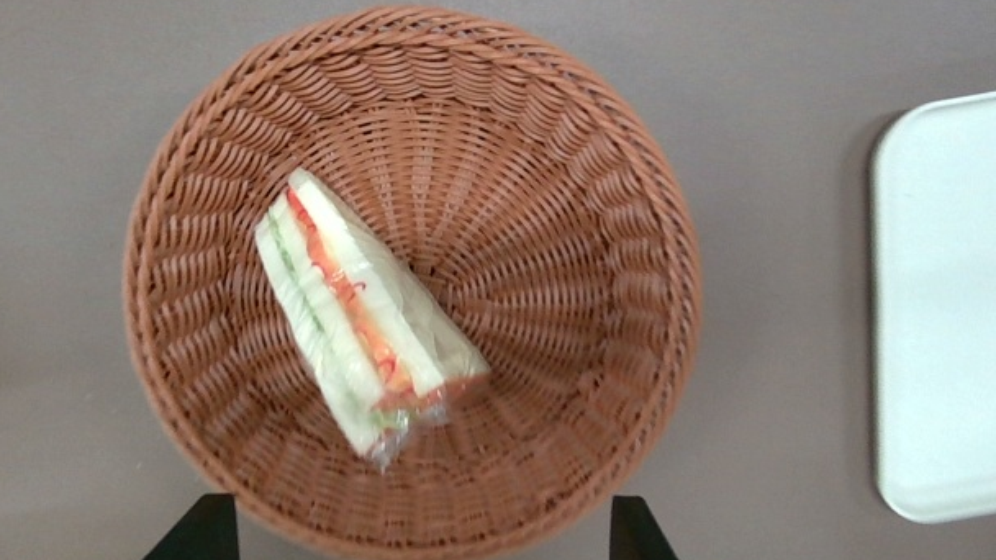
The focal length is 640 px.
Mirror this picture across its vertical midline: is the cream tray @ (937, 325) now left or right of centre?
Left.
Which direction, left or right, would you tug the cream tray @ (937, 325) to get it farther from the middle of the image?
Right.
